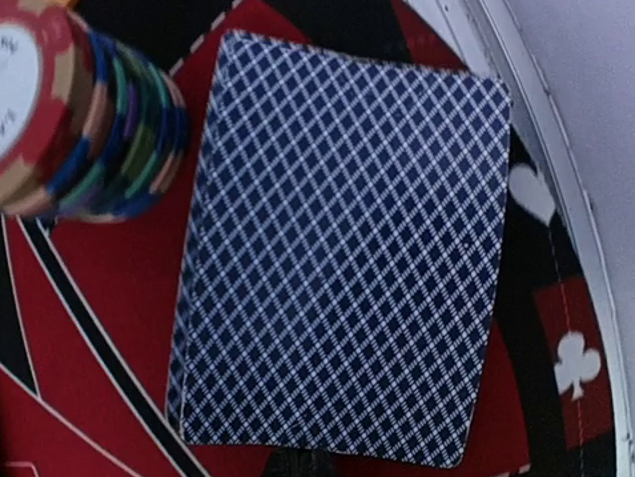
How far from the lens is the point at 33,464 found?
0.096 metres

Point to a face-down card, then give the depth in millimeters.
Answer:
[344,256], 86 millimeters

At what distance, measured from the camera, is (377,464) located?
92mm

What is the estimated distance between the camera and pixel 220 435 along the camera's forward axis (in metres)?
0.087

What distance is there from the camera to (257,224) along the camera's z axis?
0.087 meters

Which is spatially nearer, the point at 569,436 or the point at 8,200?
the point at 8,200

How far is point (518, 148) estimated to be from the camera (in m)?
0.095

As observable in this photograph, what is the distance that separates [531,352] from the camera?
9.3 centimetres

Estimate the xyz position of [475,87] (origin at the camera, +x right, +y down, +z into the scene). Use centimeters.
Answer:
(3.3, -3.1, 8.7)

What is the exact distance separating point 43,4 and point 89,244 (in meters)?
0.057

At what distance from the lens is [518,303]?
3.68 inches

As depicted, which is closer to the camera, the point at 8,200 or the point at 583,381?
the point at 8,200

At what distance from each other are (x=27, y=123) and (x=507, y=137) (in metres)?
0.088

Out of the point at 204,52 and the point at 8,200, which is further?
the point at 204,52

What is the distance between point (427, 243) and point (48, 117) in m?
0.070

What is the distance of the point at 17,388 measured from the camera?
97 mm

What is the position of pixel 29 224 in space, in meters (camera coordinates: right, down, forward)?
(-0.073, -0.003, 0.099)

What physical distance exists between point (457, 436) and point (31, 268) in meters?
0.108
